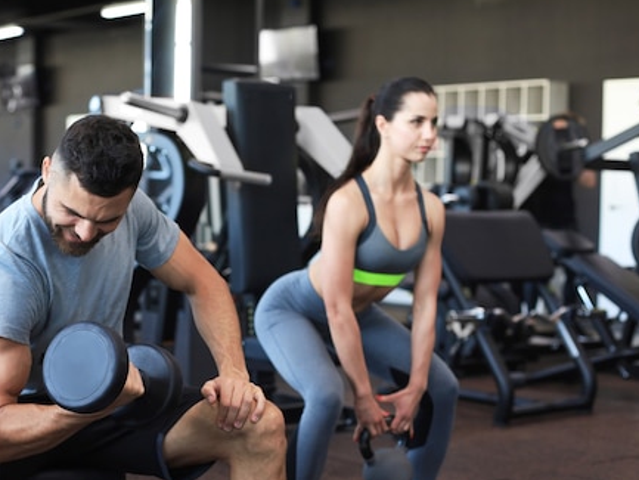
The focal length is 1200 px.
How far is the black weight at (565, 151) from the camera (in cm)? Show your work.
Edges: (561, 114), (562, 179)
Physical size ≈ 32.2 cm
Size in pixels = √((562 - 561)² + (179 - 114)²) = 65 px
Depth = focal length × physical size / size in pixels = 1200 × 32.2 / 65 = 594.5 cm
